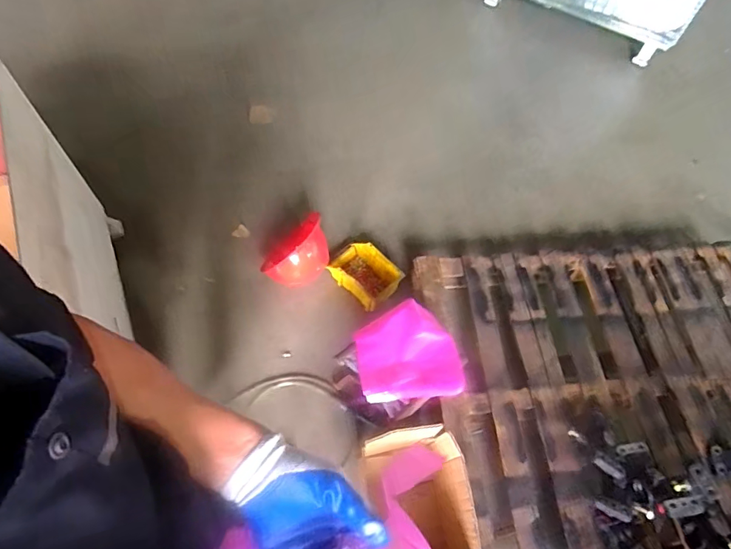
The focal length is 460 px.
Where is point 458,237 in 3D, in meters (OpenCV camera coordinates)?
(0.371, -0.147, 1.831)

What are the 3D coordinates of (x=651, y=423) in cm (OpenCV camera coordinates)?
(80.5, 41.9, 128.4)

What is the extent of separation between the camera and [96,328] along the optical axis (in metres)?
0.386

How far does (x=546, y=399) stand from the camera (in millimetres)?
1352

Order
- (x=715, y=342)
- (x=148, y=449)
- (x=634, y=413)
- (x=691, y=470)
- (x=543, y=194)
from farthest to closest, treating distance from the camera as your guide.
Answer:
(x=543, y=194) → (x=715, y=342) → (x=634, y=413) → (x=691, y=470) → (x=148, y=449)

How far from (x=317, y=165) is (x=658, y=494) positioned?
1636 mm

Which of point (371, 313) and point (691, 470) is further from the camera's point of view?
point (371, 313)

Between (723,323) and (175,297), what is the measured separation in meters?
1.855

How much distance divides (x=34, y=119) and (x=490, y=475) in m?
1.512

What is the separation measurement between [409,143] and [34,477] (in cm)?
204.0

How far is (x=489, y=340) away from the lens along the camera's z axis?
4.799 feet

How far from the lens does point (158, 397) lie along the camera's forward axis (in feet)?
1.300

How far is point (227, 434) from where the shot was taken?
0.416 m

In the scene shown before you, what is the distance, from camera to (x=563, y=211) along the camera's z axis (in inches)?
75.09

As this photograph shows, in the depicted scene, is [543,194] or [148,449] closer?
[148,449]

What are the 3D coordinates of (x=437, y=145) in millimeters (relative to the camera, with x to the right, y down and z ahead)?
(331, -593, 2098)

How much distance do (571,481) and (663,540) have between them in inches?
15.40

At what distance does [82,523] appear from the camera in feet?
0.761

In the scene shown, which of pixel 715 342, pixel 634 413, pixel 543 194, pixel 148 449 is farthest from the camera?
pixel 543 194

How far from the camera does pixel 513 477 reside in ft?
4.142

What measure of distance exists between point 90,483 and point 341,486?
21.5 centimetres

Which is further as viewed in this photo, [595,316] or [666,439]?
[595,316]

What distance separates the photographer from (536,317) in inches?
58.39
